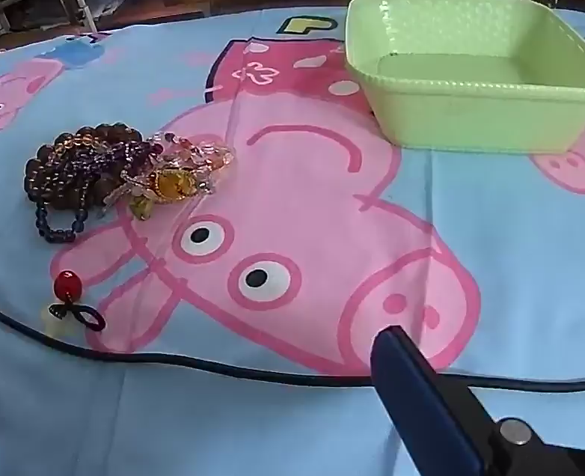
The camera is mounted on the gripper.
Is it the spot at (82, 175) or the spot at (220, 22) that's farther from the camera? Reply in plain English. My answer is the spot at (220, 22).
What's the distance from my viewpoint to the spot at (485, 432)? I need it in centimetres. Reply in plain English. Estimated at 7.6 cm.
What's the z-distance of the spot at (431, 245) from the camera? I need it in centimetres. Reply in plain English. 21.7 cm from the camera.
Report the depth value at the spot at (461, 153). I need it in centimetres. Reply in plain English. About 26.2 cm.
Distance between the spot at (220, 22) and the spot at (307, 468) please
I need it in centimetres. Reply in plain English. roughly 47.1 cm
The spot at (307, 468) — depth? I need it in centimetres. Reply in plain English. About 15.2 cm.
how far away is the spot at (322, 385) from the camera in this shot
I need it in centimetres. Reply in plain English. I'd say 17.4 cm.
